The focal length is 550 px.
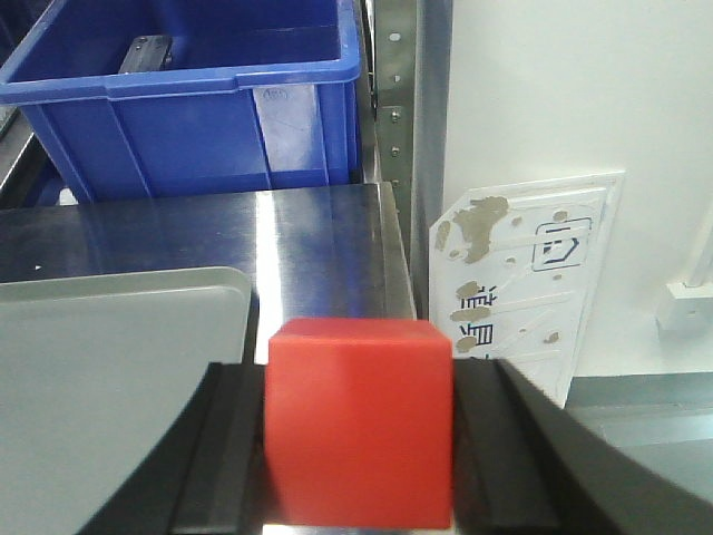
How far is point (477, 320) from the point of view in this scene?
3.419 ft

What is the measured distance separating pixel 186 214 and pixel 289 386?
0.524 m

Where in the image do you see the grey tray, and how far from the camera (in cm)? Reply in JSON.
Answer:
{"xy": [113, 369], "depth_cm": 42.7}

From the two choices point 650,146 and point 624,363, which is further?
point 624,363

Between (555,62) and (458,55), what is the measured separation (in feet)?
0.486

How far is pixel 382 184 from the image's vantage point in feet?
1.987

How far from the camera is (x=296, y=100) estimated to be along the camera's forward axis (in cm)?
54.2

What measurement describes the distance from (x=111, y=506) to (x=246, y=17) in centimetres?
89.7

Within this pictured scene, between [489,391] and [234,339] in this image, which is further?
[234,339]

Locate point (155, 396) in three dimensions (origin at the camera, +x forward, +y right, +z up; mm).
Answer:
(401, -146, -108)

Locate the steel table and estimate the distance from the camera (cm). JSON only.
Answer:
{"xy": [313, 239], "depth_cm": 53.9}

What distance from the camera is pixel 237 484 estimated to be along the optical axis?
0.264ft

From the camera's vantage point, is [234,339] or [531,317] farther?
[531,317]

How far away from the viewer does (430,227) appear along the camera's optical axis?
90.7 cm

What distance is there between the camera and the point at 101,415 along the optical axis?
39.4 centimetres

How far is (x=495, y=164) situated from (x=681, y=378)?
2.580ft

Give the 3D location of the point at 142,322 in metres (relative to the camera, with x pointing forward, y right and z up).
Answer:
(0.462, -0.180, -0.063)

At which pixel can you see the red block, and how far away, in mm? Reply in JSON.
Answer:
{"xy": [359, 421], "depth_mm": 95}

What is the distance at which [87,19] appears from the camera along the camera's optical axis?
69.7 cm

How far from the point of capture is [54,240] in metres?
0.570
